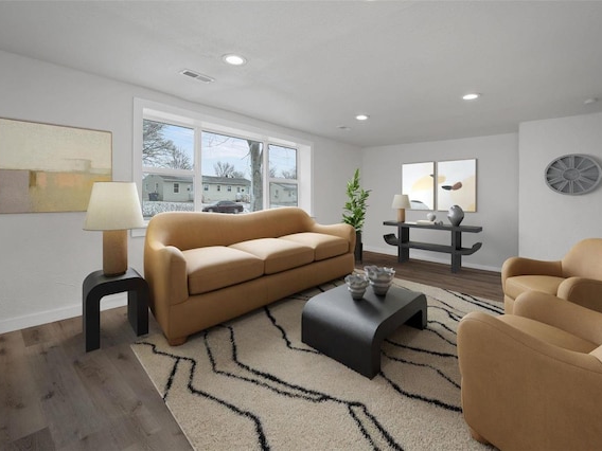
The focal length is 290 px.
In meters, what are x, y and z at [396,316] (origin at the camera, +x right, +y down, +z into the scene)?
(0.63, 0.60, 1.89)

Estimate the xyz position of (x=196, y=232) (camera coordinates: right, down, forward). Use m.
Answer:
(-1.09, 0.07, 3.07)

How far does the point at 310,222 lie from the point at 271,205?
2.64 feet

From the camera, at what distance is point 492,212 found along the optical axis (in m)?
4.71

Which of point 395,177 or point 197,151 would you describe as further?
point 395,177

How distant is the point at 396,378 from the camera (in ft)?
5.54

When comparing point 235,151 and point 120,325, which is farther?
point 235,151

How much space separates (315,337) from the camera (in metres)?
2.02

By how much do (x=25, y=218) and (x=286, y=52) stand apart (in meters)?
2.55

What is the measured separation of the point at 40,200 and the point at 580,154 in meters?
6.01

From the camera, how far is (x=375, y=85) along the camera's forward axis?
2.83 meters

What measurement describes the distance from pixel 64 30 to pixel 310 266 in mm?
2760

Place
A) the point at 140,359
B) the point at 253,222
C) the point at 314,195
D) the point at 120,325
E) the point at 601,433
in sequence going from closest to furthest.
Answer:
1. the point at 601,433
2. the point at 140,359
3. the point at 120,325
4. the point at 253,222
5. the point at 314,195

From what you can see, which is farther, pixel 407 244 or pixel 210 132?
pixel 407 244

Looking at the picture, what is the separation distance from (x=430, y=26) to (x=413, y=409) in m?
2.29

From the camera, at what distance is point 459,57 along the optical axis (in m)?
2.24

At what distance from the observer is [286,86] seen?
9.53ft

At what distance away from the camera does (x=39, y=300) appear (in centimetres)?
257

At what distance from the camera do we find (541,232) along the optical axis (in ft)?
13.0

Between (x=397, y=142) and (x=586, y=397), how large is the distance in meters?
5.26

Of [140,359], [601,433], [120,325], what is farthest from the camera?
[120,325]

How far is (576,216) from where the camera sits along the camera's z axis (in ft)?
12.2

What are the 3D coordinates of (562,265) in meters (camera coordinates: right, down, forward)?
(2.15, 0.33, 2.31)
